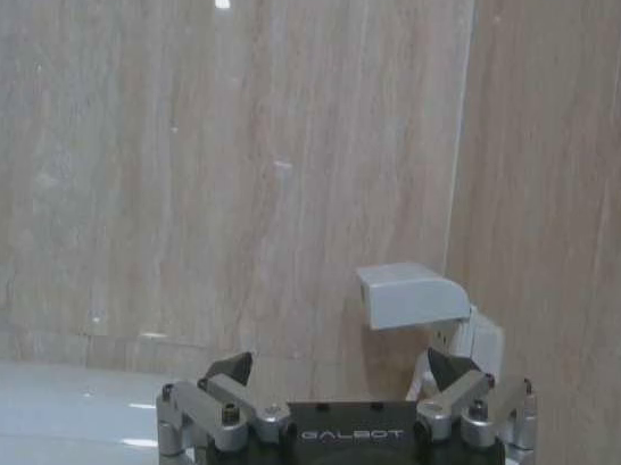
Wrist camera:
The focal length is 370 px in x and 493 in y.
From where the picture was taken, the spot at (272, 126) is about 19.1 inches away.
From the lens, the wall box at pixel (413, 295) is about 14.9 inches away.
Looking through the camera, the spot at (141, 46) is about 18.8 inches away.
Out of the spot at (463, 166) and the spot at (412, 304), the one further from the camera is the spot at (463, 166).
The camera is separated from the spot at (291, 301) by 18.8 inches.
